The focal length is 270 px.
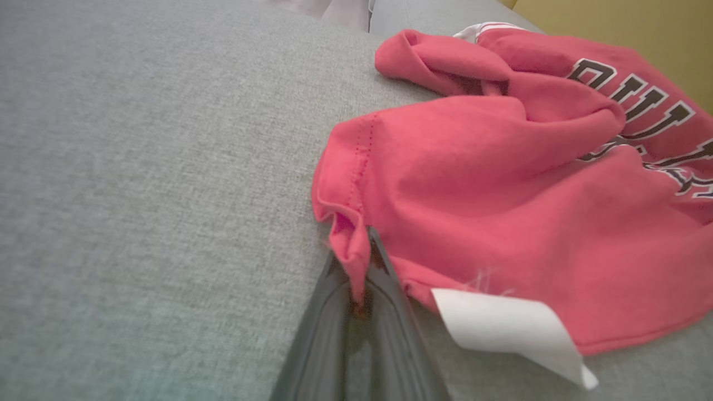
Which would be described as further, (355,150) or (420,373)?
(355,150)

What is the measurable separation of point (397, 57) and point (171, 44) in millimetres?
131

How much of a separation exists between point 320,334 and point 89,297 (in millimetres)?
61

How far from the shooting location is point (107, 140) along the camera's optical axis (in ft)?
0.314

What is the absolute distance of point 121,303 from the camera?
0.068 m

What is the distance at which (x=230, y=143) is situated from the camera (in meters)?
0.109

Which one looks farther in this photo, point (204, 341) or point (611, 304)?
point (611, 304)

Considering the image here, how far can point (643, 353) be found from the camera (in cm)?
10.4

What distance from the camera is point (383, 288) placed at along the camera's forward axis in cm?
7.4

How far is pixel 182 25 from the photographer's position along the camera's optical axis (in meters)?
0.163

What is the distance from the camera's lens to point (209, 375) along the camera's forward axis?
65 millimetres

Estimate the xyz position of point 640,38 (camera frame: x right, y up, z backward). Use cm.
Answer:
(69.8, 43.4, -62.2)

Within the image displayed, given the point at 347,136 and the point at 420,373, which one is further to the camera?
the point at 347,136

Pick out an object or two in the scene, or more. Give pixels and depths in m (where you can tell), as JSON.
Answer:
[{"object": "garment", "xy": [501, 195], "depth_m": 0.126}, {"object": "white label", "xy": [501, 328]}]

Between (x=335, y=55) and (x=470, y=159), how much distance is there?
13.0 cm

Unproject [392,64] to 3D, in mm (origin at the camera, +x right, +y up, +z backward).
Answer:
(22, 95, -172)

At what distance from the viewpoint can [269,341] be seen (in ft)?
0.238

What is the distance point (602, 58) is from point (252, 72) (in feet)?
0.762
